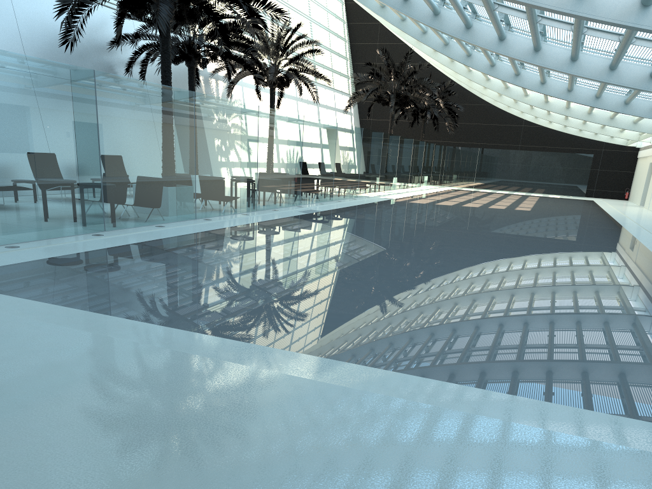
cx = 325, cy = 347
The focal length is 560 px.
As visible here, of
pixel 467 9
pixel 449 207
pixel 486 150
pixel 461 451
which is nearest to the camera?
pixel 461 451

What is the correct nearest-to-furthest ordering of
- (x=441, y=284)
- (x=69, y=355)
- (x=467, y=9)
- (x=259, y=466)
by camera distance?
(x=259, y=466)
(x=69, y=355)
(x=441, y=284)
(x=467, y=9)

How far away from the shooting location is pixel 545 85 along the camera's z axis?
19711mm

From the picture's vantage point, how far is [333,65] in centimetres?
3643

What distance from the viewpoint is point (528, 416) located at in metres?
3.74

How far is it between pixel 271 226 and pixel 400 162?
677 inches

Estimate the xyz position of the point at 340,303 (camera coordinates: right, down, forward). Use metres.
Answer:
(0.17, -0.51, 6.39)

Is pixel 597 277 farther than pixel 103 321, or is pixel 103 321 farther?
pixel 597 277

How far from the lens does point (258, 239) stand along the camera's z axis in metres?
10.7

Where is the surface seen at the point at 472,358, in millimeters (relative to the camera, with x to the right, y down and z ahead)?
(1286, 91, 4863)

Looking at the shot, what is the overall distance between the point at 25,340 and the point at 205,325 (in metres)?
1.52

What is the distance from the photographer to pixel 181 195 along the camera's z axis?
39.1 feet

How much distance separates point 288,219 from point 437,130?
29.1 m

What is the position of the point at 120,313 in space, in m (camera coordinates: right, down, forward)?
(-2.02, -0.34, 5.47)

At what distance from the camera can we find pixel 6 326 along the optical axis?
4.74 m

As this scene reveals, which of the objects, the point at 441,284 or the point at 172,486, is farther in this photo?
the point at 441,284

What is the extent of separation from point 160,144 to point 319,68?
88.7 feet

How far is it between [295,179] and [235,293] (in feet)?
37.2

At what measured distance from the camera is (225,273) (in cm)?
753

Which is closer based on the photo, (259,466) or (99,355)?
(259,466)

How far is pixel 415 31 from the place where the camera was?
20786 mm

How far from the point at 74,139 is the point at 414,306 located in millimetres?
6443

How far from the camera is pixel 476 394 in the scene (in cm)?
408
